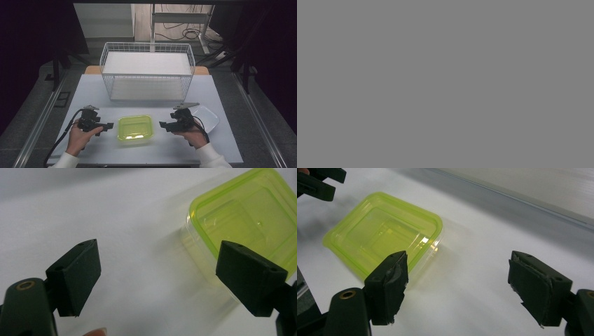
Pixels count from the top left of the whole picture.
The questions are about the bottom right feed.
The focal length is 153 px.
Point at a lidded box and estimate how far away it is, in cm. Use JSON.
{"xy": [384, 234], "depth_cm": 25.8}
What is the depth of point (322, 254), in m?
0.268
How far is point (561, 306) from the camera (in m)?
0.069
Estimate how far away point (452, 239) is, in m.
0.226
